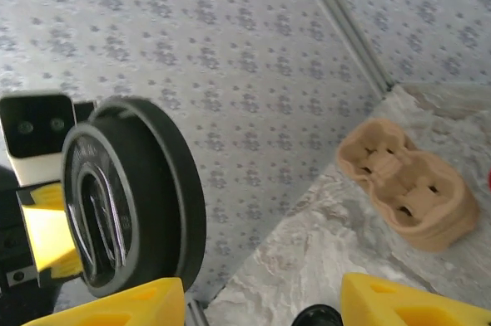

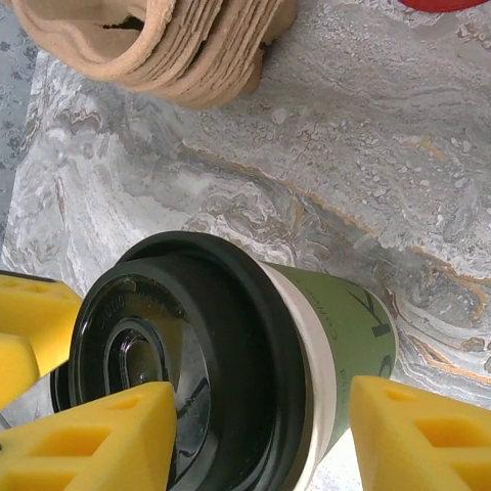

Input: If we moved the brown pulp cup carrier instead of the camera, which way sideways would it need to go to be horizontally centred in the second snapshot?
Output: right
